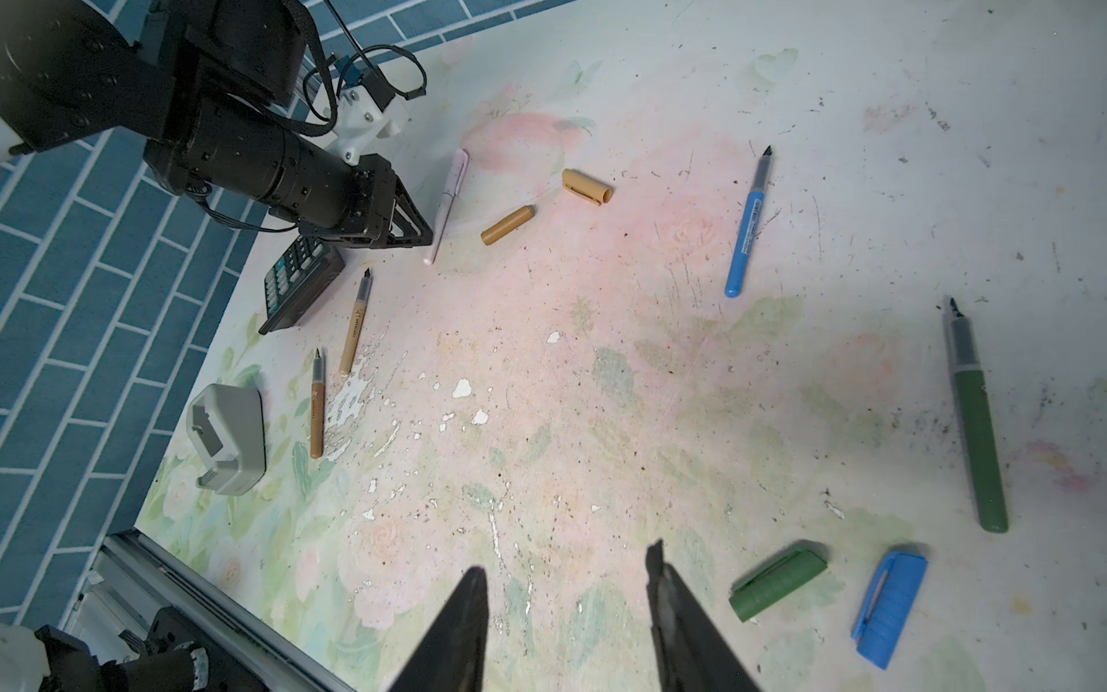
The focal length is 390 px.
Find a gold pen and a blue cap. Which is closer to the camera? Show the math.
Gold pen: at (366, 279), depth: about 46.4 cm
Blue cap: at (882, 618), depth: about 20.4 cm
Depths: 20.4 < 46.4
Answer: blue cap
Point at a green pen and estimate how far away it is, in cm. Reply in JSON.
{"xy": [970, 392], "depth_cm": 21.7}
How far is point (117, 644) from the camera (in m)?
0.458
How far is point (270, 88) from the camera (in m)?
0.247
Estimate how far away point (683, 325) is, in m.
0.302
